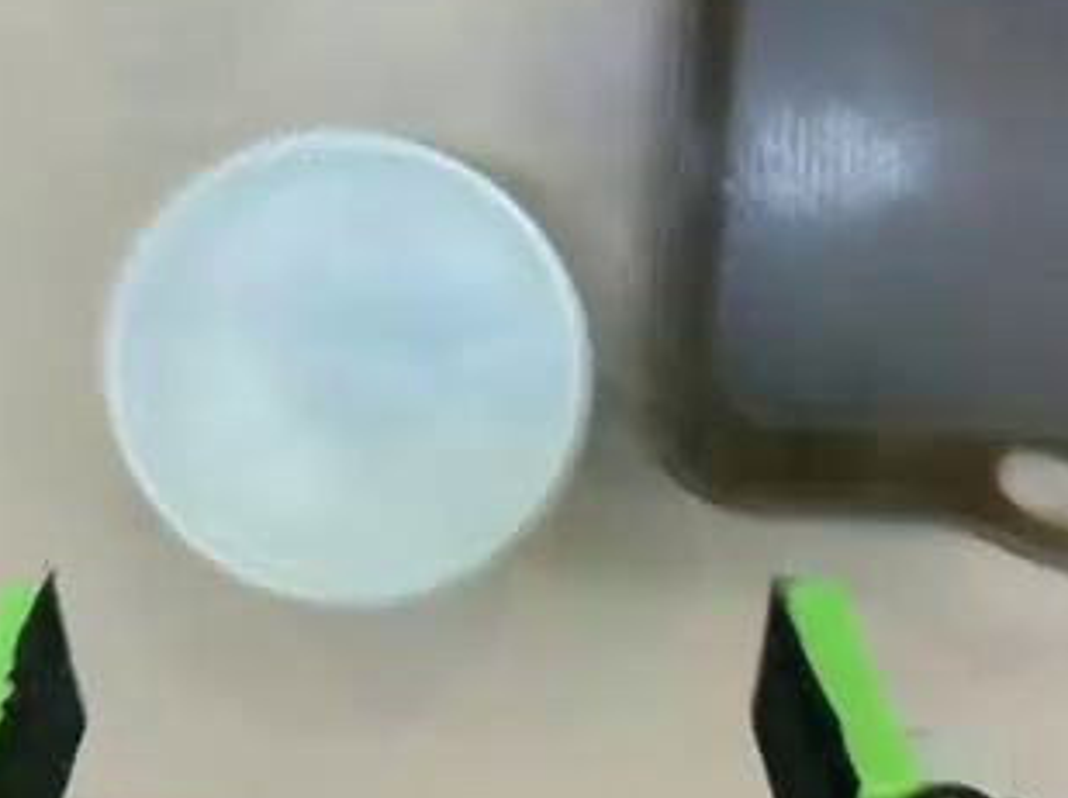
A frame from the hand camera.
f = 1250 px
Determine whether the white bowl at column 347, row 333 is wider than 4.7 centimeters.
yep
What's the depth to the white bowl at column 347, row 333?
33.5 centimeters, roughly.
